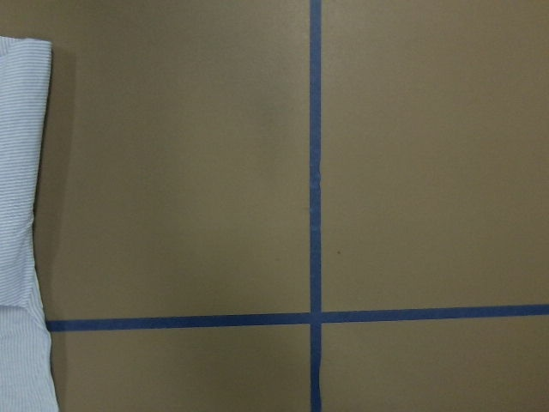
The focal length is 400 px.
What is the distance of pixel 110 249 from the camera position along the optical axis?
33.8cm

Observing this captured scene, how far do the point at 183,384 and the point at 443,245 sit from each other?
26.0 cm

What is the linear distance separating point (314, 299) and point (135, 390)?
0.172 meters

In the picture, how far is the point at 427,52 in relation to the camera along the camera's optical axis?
35.3cm

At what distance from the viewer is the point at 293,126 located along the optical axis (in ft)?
1.138

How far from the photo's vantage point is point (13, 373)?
1.079 feet

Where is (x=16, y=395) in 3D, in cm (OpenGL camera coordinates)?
(-21.7, -16.0, -33.0)

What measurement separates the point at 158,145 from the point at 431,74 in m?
0.248

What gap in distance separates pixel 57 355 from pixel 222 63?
28.6 cm

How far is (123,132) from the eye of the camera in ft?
1.110

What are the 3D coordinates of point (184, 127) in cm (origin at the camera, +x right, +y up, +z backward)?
(-7.9, 6.6, -34.1)

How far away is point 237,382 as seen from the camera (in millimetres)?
344

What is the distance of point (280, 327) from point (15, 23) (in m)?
0.343

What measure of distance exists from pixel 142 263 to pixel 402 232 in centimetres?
22.8

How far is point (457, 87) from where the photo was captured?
0.355 metres

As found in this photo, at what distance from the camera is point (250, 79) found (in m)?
0.344

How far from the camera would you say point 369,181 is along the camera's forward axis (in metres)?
0.351

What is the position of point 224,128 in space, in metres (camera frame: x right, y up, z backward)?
(-0.044, 0.066, -0.343)
